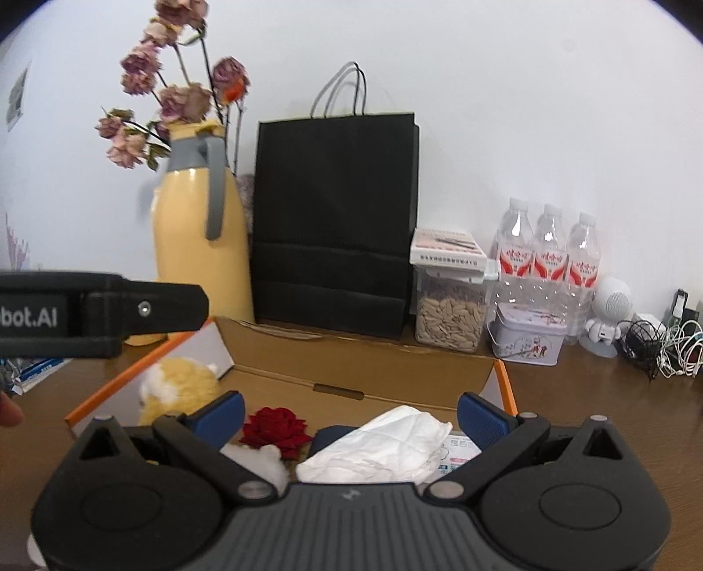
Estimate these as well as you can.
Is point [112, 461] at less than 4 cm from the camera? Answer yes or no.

no

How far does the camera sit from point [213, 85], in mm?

The depth is 349 mm.

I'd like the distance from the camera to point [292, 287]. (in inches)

Somewhere near 20.3 in.

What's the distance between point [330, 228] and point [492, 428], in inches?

16.2 in or so.

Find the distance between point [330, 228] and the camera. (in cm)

Estimated at 46.7 cm.

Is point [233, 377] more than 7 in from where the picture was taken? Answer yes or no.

yes

